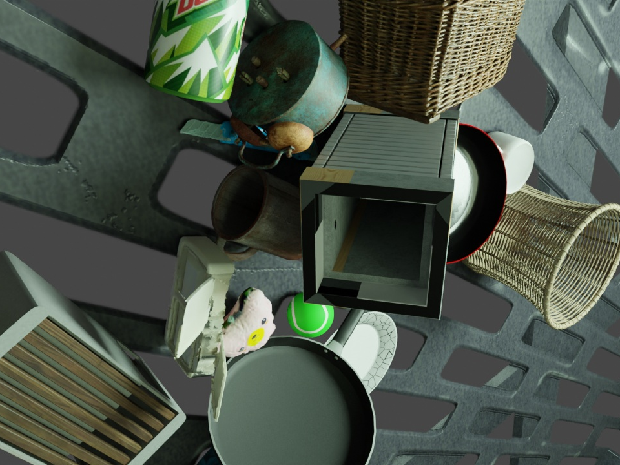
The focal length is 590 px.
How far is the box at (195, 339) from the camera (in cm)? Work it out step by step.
Edges: (224, 252), (212, 416)
True size ≈ 17.7 cm
Apparent size = √((224 − 212)² + (416 − 252)²) = 164 px
Distance = focal length × true size ÷ apparent size = 590 × 17.7 ÷ 164 = 63.7 cm
